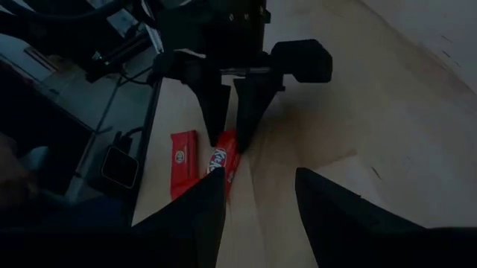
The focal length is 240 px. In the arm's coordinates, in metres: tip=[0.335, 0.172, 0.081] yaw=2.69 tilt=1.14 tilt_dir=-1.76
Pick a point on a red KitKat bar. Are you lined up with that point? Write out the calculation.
Red KitKat bar: at (226, 156)
Where the gripper would land if lowered straight down: (319, 235)
Error right in the picture ≈ -0.073 m
Error up in the picture ≈ 0.085 m
Picture right, in the arm's axes = (cos(yaw), sin(yaw)) = (cos(2.69), sin(2.69)) = (-0.900, 0.436)
Picture up, in the arm's axes = (-sin(yaw), cos(yaw)) = (-0.436, -0.900)
Move = error right × picture right + error up × picture up = -0.073 × (-0.900, 0.436) + 0.085 × (-0.436, -0.900) = (0.029, -0.108) m
Target = tip + move = (0.335, 0.172) + (0.029, -0.108) = (0.364, 0.064) m
Distance to move = √(0.029² + (-0.108)²) = 0.112 m
Lined up (within 0.02 m)? 0.112 ≥ 0.02, so no
